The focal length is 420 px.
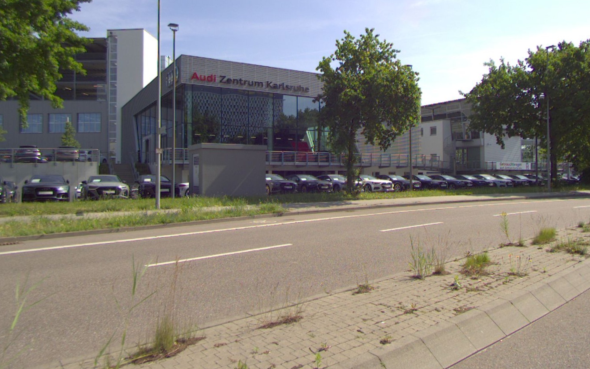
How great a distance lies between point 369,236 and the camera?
9.25m

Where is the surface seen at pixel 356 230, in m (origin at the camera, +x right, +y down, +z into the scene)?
(1.48, 1.05, 10.25)

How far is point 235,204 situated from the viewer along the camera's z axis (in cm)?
1530

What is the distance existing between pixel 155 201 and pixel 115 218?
15.4 ft

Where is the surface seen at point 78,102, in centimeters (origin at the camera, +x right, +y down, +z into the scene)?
(-3508, -1267, 6703)

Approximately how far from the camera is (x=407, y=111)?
21.4 m

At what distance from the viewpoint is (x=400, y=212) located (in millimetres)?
14924

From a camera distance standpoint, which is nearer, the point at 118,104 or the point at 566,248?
the point at 566,248

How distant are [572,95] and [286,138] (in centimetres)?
3668

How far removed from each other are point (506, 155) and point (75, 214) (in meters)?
61.0

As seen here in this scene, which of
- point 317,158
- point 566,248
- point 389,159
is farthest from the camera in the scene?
point 389,159

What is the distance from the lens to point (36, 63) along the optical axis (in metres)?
12.6

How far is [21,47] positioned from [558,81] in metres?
32.8

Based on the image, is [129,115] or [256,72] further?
[129,115]

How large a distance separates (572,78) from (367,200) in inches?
1022

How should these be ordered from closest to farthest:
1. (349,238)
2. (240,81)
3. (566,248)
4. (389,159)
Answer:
(566,248)
(349,238)
(240,81)
(389,159)

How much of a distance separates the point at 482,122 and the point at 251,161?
20763 millimetres

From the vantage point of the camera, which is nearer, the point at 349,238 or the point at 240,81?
the point at 349,238

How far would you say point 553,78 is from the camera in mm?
30663

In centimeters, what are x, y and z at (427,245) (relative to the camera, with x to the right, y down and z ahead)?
(249, 109, 804)

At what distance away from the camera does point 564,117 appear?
98.4ft

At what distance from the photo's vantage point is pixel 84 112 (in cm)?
6748

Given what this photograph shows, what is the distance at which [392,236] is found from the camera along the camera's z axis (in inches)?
363
